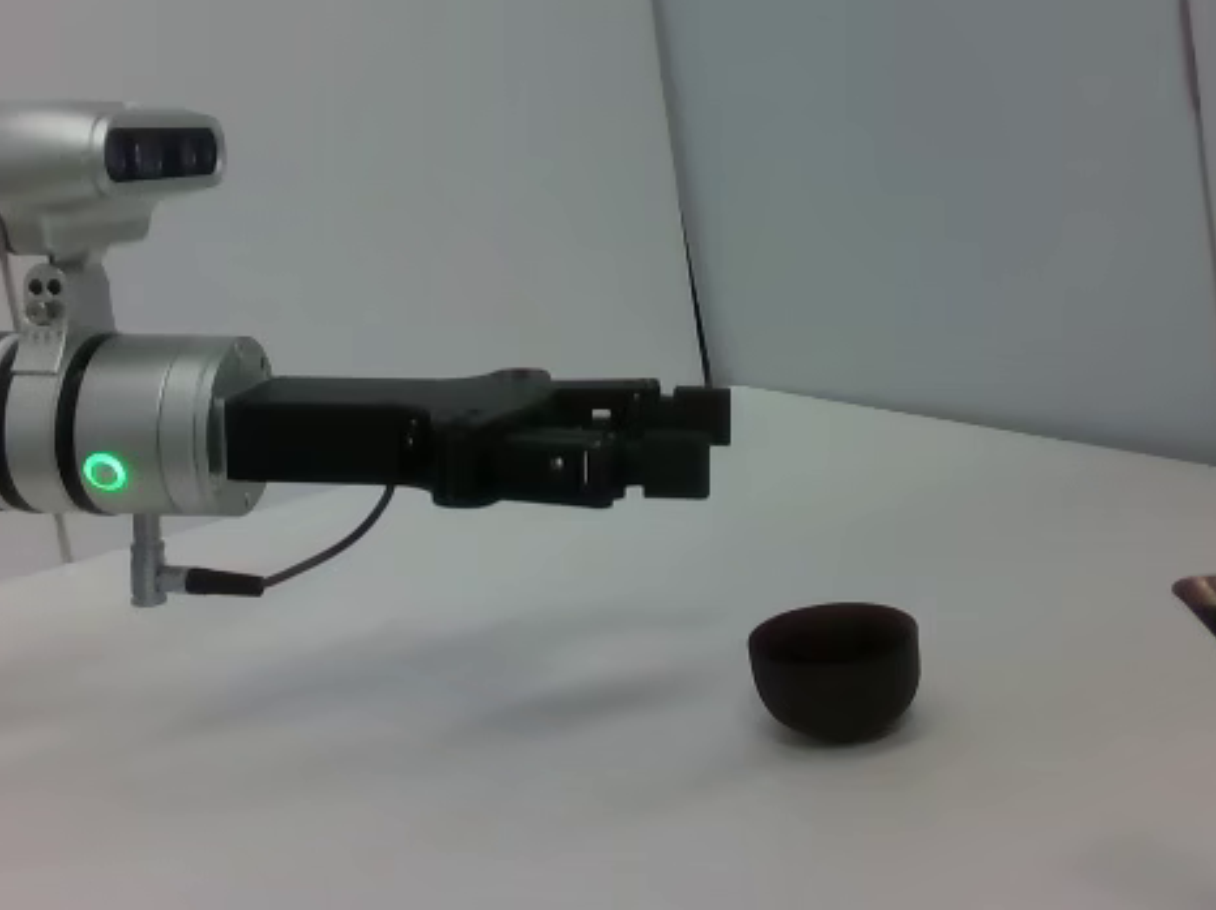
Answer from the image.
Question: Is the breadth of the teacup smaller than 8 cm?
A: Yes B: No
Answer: A

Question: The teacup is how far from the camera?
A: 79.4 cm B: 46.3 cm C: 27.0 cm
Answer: B

